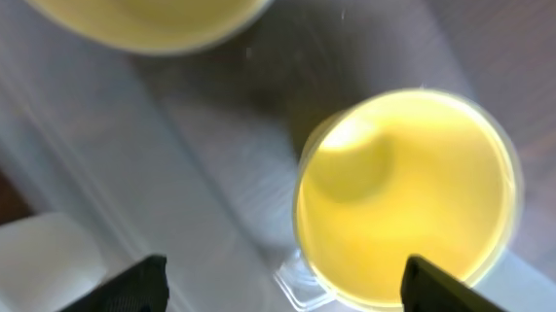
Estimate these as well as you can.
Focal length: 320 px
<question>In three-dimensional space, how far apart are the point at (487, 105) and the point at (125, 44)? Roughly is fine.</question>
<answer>About 19 cm, straight-line.</answer>
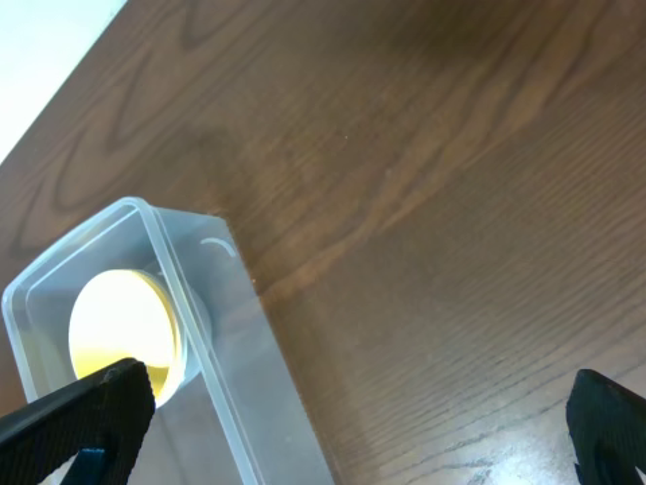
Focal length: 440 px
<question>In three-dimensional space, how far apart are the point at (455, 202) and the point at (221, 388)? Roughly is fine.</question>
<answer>About 20 cm, straight-line.</answer>
